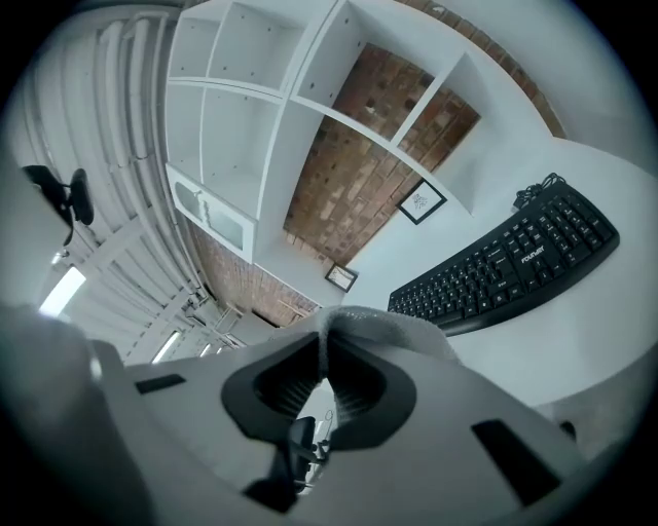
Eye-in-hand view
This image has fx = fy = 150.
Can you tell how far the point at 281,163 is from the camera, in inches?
Around 17.4 inches.
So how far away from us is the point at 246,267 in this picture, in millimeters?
About 1555 millimeters from the camera.
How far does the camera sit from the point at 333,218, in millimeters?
Roughly 796 millimeters from the viewpoint.
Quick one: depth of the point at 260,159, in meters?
Maybe 0.637 meters.
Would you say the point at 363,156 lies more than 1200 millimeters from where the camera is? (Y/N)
N
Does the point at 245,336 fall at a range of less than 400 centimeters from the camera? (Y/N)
Y
